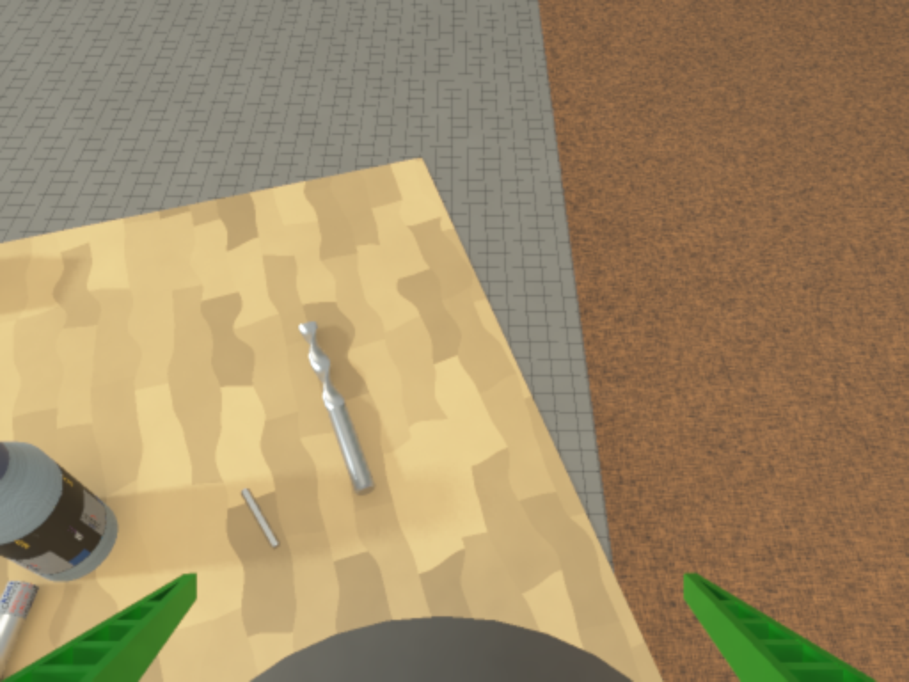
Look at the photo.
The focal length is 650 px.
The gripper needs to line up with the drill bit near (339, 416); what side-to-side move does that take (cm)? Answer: 6.1 left
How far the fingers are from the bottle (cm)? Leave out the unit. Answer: 24.2
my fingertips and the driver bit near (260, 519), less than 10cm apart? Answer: No.
